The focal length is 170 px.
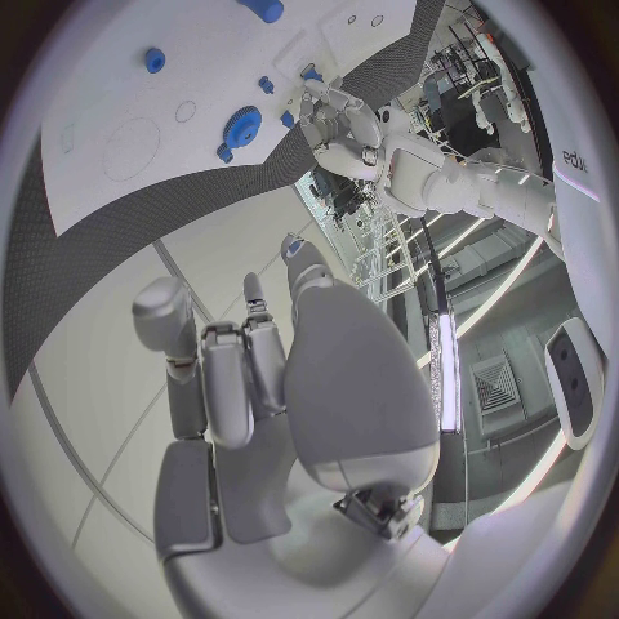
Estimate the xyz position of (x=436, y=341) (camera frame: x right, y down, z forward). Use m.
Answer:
(0.515, 0.099, 0.560)

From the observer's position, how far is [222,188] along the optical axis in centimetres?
33.3

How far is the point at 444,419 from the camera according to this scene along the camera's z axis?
1.416ft

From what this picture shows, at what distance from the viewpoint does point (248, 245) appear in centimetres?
114.1

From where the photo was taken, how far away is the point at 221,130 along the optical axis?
0.577ft

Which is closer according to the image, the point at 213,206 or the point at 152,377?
the point at 213,206

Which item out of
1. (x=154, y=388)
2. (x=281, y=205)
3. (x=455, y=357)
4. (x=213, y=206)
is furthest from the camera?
(x=281, y=205)

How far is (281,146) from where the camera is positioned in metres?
0.35

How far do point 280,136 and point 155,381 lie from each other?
3.967ft

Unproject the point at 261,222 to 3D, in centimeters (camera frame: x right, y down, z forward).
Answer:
(-31.6, -51.2, 119.9)

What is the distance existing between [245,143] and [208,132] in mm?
66

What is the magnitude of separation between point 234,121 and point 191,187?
12.9 centimetres

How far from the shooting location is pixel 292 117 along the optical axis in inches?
9.34

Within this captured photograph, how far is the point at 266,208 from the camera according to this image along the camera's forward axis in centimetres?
121.6

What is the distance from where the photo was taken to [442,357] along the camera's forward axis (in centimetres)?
52.1

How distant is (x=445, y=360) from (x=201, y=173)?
822 millimetres

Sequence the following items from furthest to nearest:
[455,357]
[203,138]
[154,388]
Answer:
1. [154,388]
2. [455,357]
3. [203,138]

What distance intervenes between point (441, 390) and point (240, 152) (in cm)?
79.6

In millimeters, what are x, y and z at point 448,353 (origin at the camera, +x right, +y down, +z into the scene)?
(533, 132, 509)

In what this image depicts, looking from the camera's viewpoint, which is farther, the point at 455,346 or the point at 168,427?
the point at 168,427

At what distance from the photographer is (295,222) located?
141.6 centimetres

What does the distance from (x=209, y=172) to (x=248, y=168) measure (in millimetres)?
120

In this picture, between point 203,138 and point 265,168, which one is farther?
point 265,168
